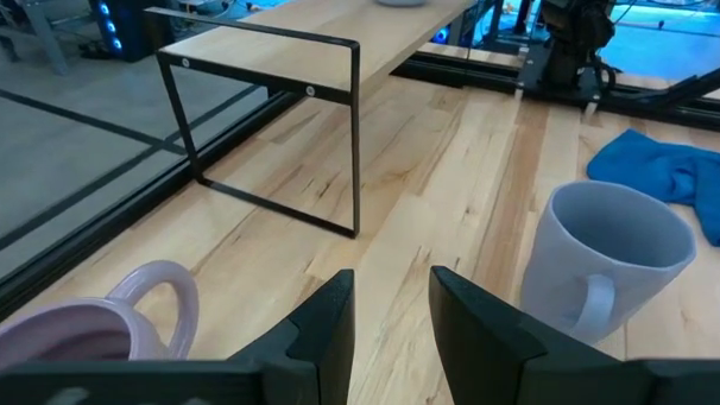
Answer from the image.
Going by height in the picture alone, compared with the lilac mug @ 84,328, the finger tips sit higher.
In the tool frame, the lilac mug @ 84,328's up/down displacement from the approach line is 0.064 m down.
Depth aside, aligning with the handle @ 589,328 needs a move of 0.130 m right and 0.084 m down.
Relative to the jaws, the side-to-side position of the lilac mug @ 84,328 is 0.148 m left.
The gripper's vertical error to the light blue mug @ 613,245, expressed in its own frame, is 0.065 m down.
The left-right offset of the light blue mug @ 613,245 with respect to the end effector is 0.189 m right.
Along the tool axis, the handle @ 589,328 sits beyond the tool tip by 0.095 m.
